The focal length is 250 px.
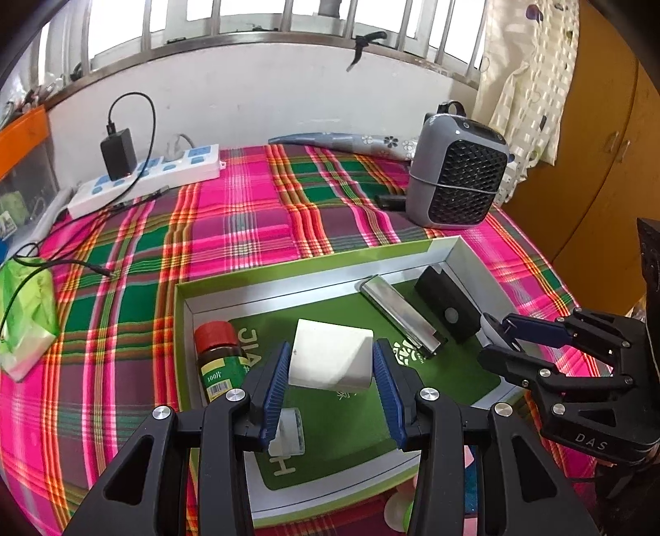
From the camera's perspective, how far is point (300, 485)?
10.7cm

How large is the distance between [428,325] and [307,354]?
0.10m

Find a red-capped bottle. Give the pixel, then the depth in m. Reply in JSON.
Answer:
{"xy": [219, 355], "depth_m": 0.123}

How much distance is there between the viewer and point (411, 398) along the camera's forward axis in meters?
0.08

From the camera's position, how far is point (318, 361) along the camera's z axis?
0.12 metres

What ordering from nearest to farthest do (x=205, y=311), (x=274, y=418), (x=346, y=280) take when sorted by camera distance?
1. (x=274, y=418)
2. (x=205, y=311)
3. (x=346, y=280)

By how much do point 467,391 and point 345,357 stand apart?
0.11 metres

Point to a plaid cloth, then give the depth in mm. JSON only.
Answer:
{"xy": [248, 215], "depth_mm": 242}

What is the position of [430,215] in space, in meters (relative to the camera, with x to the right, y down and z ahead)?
(0.107, -0.069, 0.246)

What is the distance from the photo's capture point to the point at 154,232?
21.8 centimetres

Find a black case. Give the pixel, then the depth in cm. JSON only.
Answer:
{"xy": [448, 307], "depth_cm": 17.9}

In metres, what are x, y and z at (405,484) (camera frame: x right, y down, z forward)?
(0.044, 0.119, 0.107)

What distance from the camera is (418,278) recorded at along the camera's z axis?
0.22 metres

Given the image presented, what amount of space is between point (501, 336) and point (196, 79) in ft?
1.89

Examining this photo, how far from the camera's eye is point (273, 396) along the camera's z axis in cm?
8.1

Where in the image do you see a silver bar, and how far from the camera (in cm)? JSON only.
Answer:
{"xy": [398, 316], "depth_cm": 17.9}

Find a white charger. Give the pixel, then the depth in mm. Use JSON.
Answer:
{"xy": [330, 361], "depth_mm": 116}

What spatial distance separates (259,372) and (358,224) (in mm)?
199

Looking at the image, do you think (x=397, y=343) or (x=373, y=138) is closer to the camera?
(x=397, y=343)

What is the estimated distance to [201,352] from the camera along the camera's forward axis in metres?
0.12

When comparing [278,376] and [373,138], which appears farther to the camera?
[373,138]

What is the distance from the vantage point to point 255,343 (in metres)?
0.16
